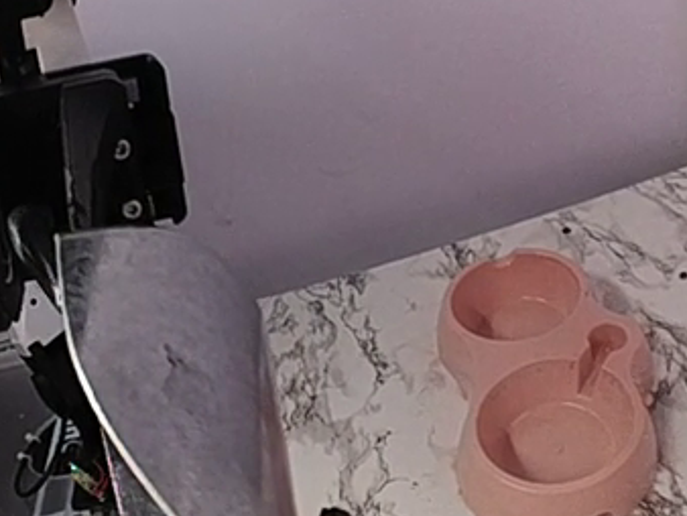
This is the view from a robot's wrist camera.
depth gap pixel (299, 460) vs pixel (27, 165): 38.8 cm.
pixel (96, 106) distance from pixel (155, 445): 14.6 cm.
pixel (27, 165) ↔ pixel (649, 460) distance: 46.8 cm.
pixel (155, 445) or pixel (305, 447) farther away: Pixel (305, 447).
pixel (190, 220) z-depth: 80.2 cm.
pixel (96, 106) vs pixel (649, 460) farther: Pixel (649, 460).
